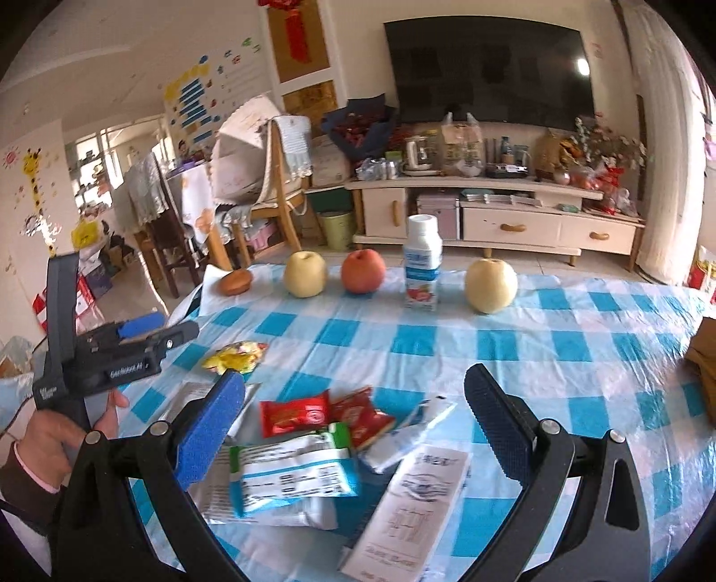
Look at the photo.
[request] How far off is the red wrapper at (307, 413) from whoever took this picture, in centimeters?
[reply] 25.8 cm
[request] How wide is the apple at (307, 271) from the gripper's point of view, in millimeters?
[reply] 75 mm
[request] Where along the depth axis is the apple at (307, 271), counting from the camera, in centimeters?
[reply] 45.6 cm
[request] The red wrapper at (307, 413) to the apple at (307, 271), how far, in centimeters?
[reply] 25.5 cm
